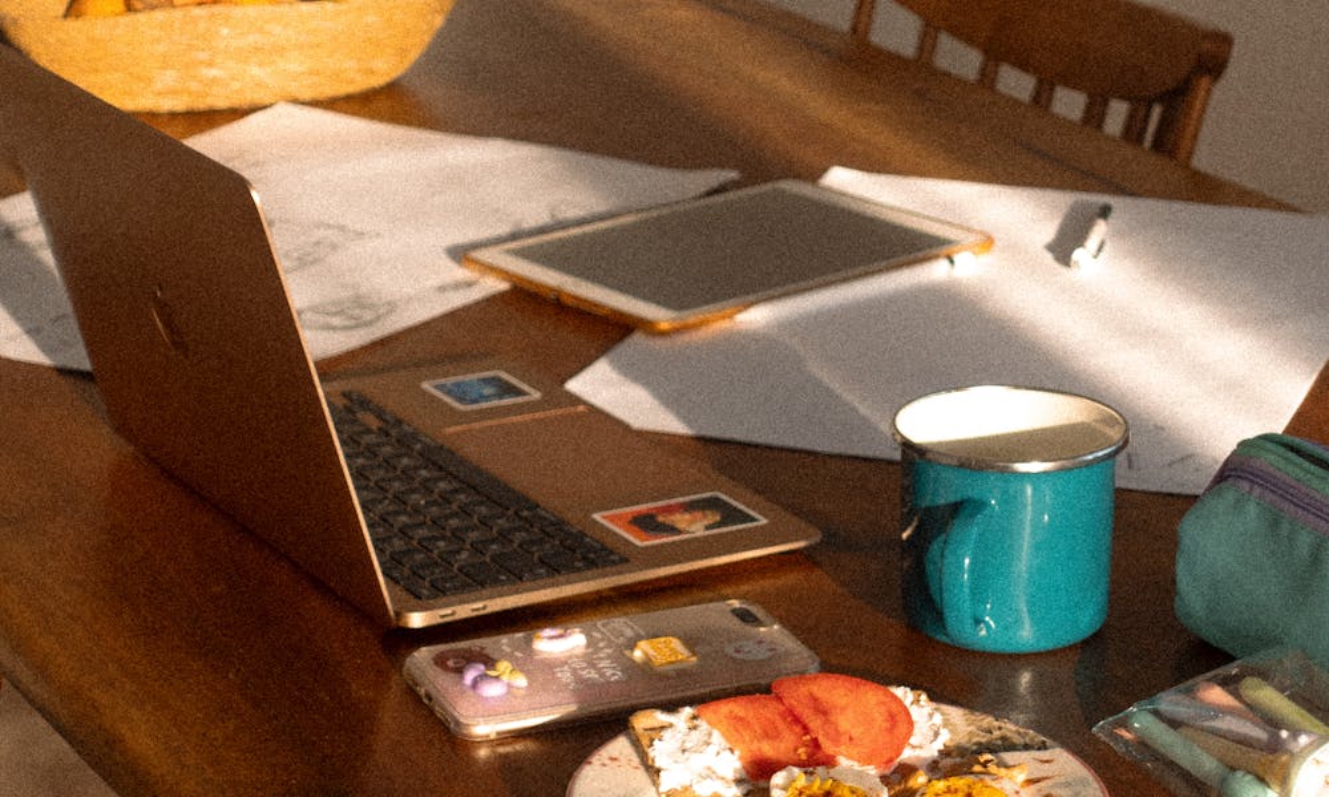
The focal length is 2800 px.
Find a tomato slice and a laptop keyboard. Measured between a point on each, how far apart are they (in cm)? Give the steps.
Tomato slice: pixel (849, 716), depth ≈ 95.2 cm
Laptop keyboard: pixel (449, 512), depth ≈ 113.1 cm
Offset across the image ≈ 16.3 cm
Depth offset = 113.1 - 95.2 = 17.9 cm
Total distance = √(offset across the image² + depth offset²) = √(16.3² + 17.9²) = 24.2 cm
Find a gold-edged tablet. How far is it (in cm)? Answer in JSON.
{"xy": [723, 251], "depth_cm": 146.3}
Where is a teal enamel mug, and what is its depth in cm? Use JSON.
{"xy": [1006, 516], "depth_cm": 101.2}
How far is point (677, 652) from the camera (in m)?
1.01
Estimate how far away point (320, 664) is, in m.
1.03
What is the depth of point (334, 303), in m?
1.41
